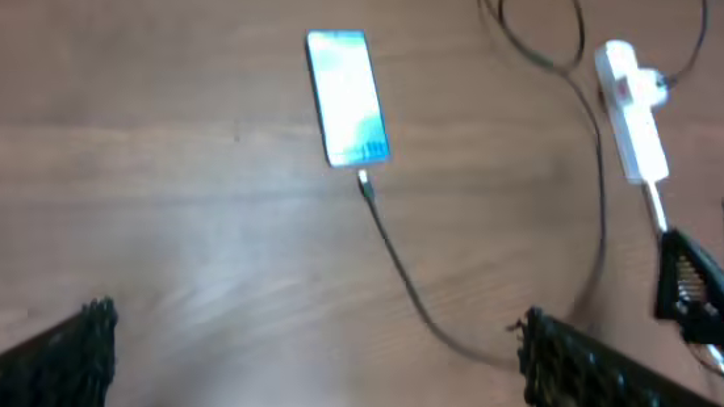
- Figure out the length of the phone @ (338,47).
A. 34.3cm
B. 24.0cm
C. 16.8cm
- C
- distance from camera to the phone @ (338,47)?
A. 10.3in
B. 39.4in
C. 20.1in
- C
